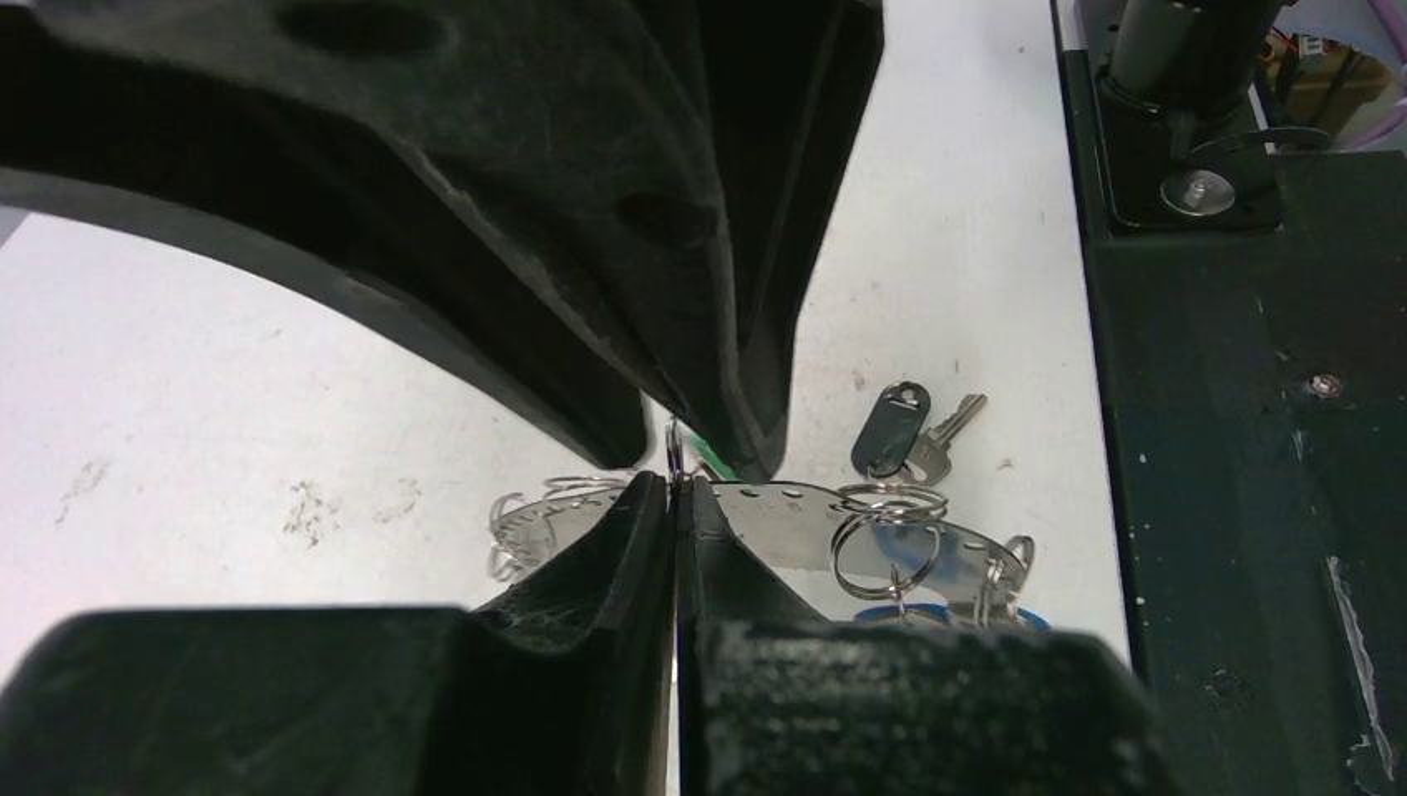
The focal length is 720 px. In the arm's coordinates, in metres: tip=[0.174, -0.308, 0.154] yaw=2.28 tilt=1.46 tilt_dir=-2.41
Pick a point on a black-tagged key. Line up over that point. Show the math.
Black-tagged key: pixel (891, 430)
Spot straight below the gripper: (675, 488)
Error right in the picture ≈ 0.061 m
Error up in the picture ≈ 0.088 m
Picture right, in the arm's axes = (cos(yaw), sin(yaw)) = (cos(2.28), sin(2.28)) = (-0.651, 0.759)
Picture up, in the arm's axes = (-sin(yaw), cos(yaw)) = (-0.759, -0.651)
Move = error right × picture right + error up × picture up = 0.061 × (-0.651, 0.759) + 0.088 × (-0.759, -0.651) = (-0.107, -0.011) m
Goal = tip + move = (0.174, -0.308) + (-0.107, -0.011) = (0.067, -0.319) m
Distance to move = √((-0.107)² + (-0.011)²) = 0.108 m
Lined up already (within 0.02 m)? 0.108 ≥ 0.02, so no
